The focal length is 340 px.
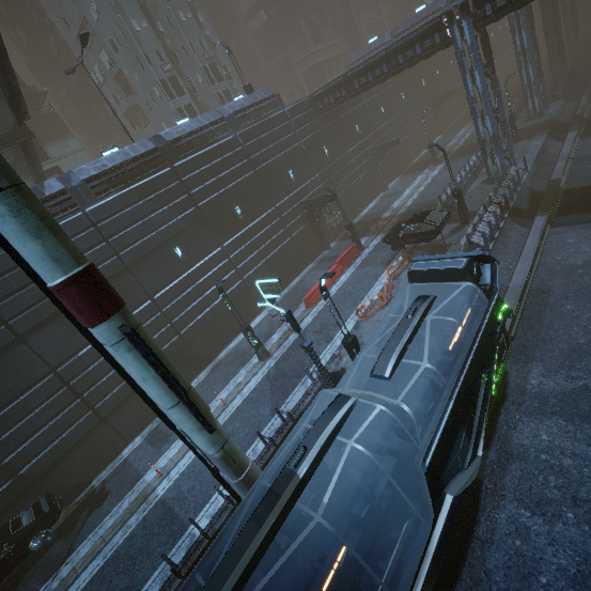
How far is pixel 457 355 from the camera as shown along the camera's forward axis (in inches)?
410

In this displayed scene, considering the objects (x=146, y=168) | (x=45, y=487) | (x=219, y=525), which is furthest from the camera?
(x=146, y=168)

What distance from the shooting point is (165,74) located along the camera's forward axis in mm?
35316

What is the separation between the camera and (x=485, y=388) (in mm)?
10077

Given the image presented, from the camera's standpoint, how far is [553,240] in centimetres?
1870

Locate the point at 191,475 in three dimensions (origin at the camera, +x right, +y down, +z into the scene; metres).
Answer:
(-4.62, 7.99, 15.72)

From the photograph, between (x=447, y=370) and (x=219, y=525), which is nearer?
(x=447, y=370)

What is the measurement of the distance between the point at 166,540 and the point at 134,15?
4366cm

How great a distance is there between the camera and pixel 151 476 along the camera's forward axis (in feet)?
55.7

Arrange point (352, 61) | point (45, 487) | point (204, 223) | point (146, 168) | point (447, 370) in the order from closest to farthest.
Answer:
point (447, 370) < point (45, 487) < point (146, 168) < point (204, 223) < point (352, 61)

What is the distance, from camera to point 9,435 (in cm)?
1647

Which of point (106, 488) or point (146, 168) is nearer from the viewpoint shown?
point (106, 488)

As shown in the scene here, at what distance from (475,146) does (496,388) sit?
31520 mm

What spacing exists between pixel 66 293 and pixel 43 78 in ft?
184

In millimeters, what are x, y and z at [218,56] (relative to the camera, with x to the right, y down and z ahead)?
(-9465, -29716, 41225)

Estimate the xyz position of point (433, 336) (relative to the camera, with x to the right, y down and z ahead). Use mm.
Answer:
(4678, 1340, 11572)

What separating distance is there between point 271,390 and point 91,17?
139 ft

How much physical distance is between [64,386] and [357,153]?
31.3m

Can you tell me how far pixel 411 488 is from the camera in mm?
8896

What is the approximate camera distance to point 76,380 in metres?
18.3

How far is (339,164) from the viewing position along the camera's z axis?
3254 cm

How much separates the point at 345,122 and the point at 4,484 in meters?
36.1

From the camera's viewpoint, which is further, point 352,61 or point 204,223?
point 352,61
